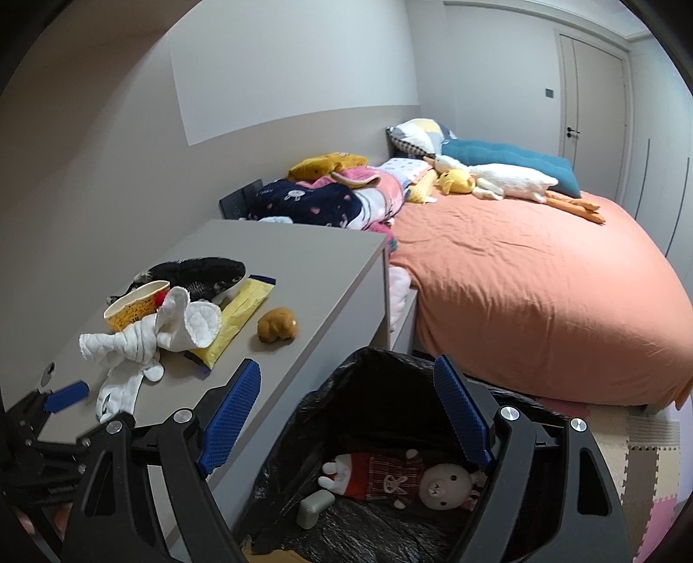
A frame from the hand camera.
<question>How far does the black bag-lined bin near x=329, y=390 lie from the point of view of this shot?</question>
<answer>0.299 m</answer>
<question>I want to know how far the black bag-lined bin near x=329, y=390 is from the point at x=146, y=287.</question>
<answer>0.262 m</answer>
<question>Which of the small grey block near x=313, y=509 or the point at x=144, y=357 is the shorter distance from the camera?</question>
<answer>The point at x=144, y=357</answer>
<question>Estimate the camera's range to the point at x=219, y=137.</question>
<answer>0.572 m</answer>
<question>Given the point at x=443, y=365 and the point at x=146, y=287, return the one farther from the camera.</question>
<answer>The point at x=146, y=287</answer>
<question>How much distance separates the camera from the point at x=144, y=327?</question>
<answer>0.240 m</answer>
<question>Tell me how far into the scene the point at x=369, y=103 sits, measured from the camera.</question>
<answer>1.262 m</answer>
